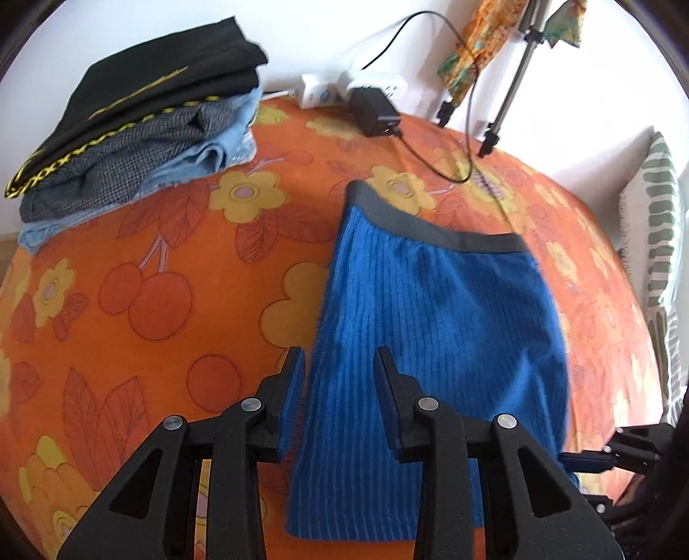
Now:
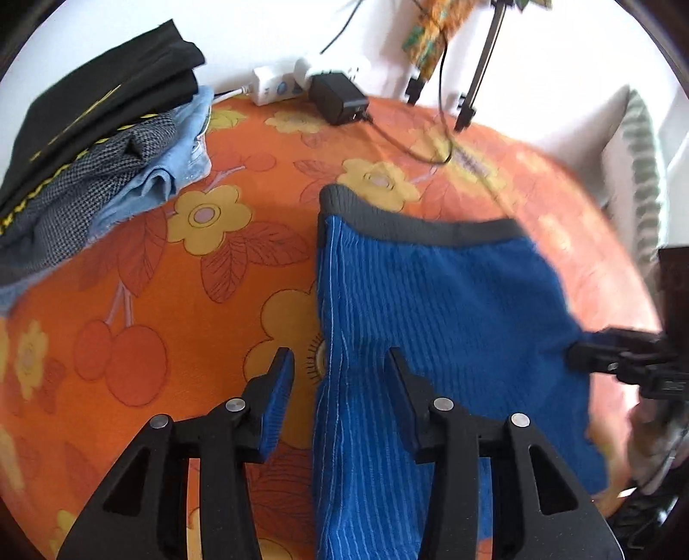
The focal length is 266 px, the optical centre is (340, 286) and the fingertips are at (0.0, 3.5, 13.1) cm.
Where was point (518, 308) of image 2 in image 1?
[510, 313]
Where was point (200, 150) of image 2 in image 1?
[249, 137]
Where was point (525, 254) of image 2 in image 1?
[523, 266]
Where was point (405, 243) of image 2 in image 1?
[414, 240]
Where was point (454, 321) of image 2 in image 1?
[449, 314]
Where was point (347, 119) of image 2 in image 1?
[380, 131]
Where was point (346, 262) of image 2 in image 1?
[358, 246]
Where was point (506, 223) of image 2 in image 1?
[511, 238]
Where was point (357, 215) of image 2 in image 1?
[374, 209]
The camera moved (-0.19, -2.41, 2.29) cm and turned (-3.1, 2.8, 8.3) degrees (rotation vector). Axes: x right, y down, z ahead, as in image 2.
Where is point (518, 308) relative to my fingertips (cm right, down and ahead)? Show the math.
Same point in image 1: (510, 313)
Lens distortion: too large to triangulate
Estimated depth ≈ 14.9 cm
Right of the camera ≈ 12.0 cm
Down from the camera ≈ 1.4 cm
From the fingertips = (right, down, depth) − fingertips = (12.0, 1.4, 14.9) − (0.0, 3.5, 13.1) = (12.0, -2.1, 1.8) cm
Would closing now pinch that exact spot? no
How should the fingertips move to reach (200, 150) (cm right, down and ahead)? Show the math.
Same point in image 1: (249, 137)
Lens distortion: large, but it has little effect on this depth
Corrected for the turn = (249, 137) rotated by (3.1, -2.8, -8.3) degrees = (208, 131)
Disparity in y = 131 − 150 = -19 px
Pixels from centre = 131 − 286 = -155 px
Depth = (focal length × move down − pixels from centre × move ahead) / disparity = (266 × (-2.41) − (-155) × 2.29) / (-19) = (-641.06 − (-354.95)) / (-19) = -286.11 / (-19) = 15.1 cm
Right of the camera ≈ -9.9 cm
Down from the camera ≈ -9.6 cm
From the fingertips = (right, down, depth) − fingertips = (-9.9, -9.6, 15.1) − (0.0, 3.5, 13.1) = (-9.9, -13.1, 2.0) cm
Would closing now pinch that exact spot? no
